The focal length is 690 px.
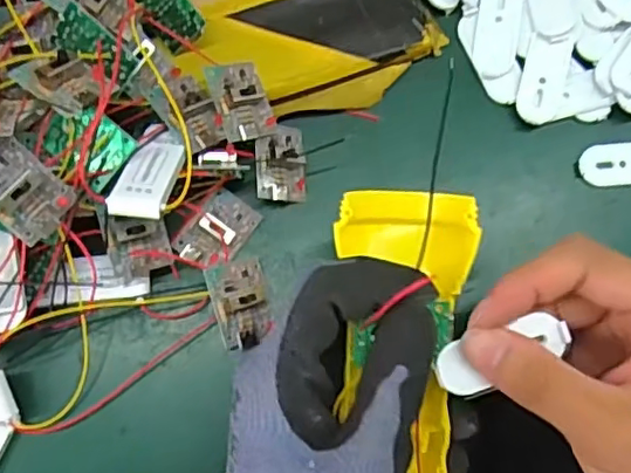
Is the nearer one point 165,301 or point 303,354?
point 303,354

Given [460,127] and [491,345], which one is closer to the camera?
[491,345]

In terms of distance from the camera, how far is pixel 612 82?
0.319 meters

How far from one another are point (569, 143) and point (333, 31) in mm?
123

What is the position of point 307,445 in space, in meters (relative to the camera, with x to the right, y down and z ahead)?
(-0.003, 0.071, 0.233)

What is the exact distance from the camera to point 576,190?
0.320 m

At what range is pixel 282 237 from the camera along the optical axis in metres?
0.317

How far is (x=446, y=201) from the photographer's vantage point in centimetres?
25.0

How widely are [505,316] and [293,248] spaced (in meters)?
0.111

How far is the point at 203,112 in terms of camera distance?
29.3 cm

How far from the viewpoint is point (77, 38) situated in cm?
27.2

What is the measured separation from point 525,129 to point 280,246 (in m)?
0.127

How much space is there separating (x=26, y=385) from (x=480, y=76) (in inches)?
9.81

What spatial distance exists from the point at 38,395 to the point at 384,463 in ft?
0.527

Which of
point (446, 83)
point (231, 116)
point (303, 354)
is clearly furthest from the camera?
point (446, 83)

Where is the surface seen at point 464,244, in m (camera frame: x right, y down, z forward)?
(0.054, 0.003, 0.250)

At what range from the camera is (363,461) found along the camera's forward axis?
0.226 meters

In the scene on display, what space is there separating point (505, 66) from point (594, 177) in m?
0.067

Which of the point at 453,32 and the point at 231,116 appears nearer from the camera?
the point at 231,116

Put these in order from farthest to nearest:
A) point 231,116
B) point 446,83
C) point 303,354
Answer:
1. point 446,83
2. point 231,116
3. point 303,354

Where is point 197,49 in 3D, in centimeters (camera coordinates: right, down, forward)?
(-5.3, -8.3, 30.6)

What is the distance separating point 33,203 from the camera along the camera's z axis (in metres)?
0.257

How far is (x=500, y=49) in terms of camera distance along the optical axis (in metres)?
0.325
